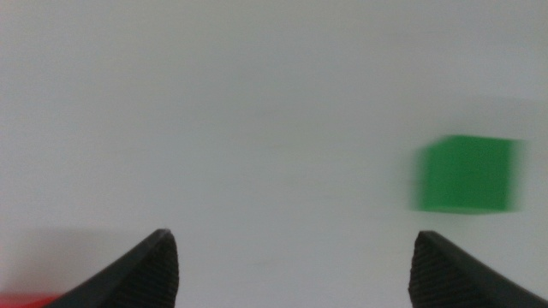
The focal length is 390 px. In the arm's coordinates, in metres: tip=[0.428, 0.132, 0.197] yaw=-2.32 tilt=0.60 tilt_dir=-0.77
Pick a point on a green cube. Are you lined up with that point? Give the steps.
Green cube: pixel (467, 165)
Going straight down, the gripper lands at: (278, 251)
Gap right in the picture: about 0.127 m
Gap up in the picture: about 0.060 m
Picture right, in the arm's axes = (cos(yaw), sin(yaw)) = (cos(-2.32), sin(-2.32)) = (-0.681, -0.732)
Picture up, in the arm's axes = (-sin(yaw), cos(yaw)) = (0.732, -0.681)
Move = gap right * picture right + gap up * picture up = 0.127 * (-0.681, -0.732) + 0.060 * (0.732, -0.681) = (-0.043, -0.134) m
Goal = tip + move = (0.428, 0.132) + (-0.043, -0.134) = (0.385, -0.002) m
Length of the move = sqrt((-0.043)^2 + (-0.134)^2) = 0.141 m
Lined up (within 0.02 m)? 0.141 >= 0.02, so no
